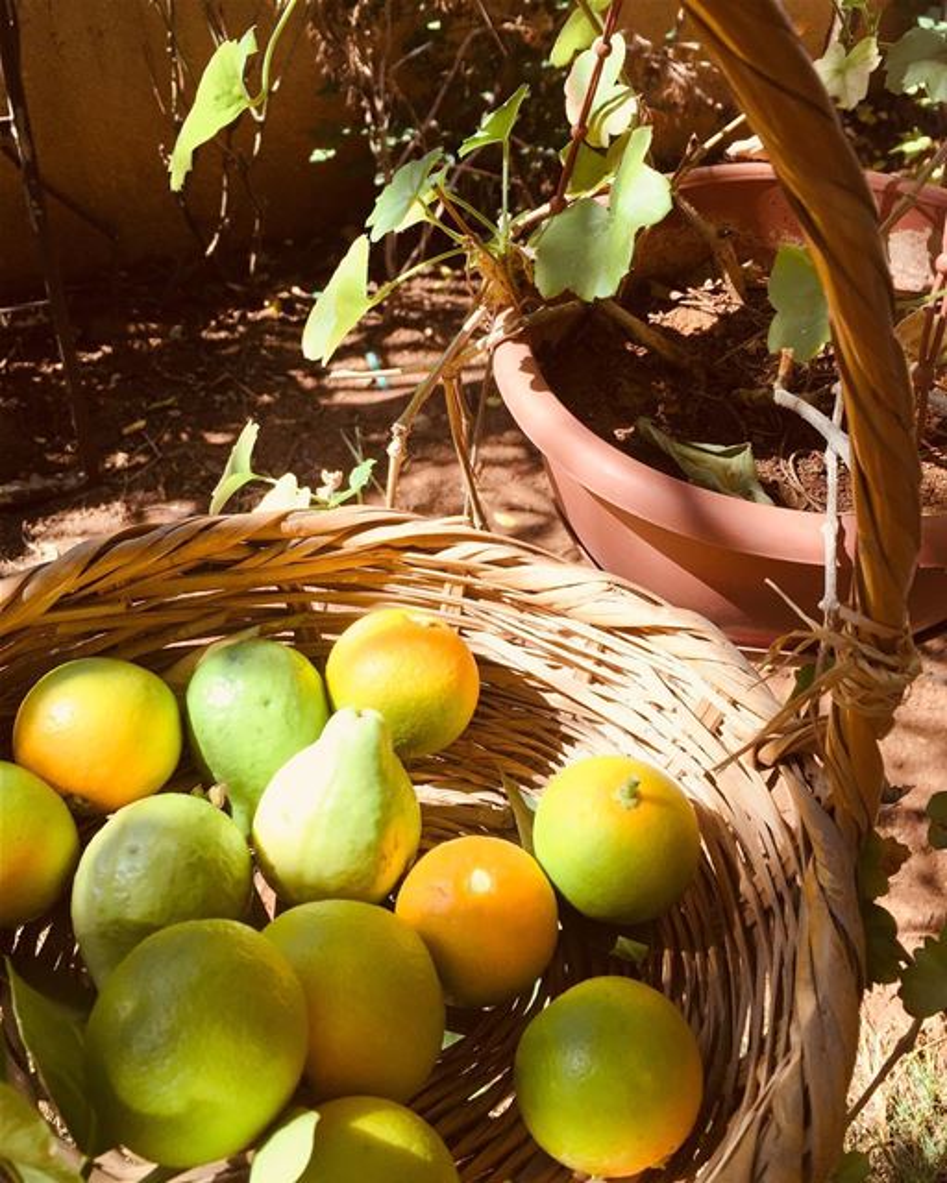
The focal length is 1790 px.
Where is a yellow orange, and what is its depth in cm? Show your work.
Pixel: (481, 917)
Edge pixels: (446, 843), (516, 995)
Apparent span = √((516 − 446)² + (995 − 843)²) = 167 px
Real span ≈ 7.2 cm
Depth = focal length × real span ÷ apparent span = 1790 × 7.2 ÷ 167 = 77.2 cm
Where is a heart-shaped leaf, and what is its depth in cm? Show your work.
Pixel: (602, 231)
Edge pixels: (546, 298), (650, 128)
Apparent span = √((650 − 546)² + (298 − 128)²) = 199 px
Real span ≈ 10.0 cm
Depth = focal length × real span ÷ apparent span = 1790 × 10.0 ÷ 199 = 89.9 cm
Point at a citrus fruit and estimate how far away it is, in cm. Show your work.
Pixel: (195, 1043)
Edge pixels: (147, 1158), (246, 926)
Apparent span = √((246 − 147)² + (1158 − 926)²) = 252 px
Real span ≈ 9.5 cm
Depth = focal length × real span ÷ apparent span = 1790 × 9.5 ÷ 252 = 67.5 cm
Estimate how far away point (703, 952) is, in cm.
79.5
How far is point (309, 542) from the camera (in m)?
0.849
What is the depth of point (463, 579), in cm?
87.3
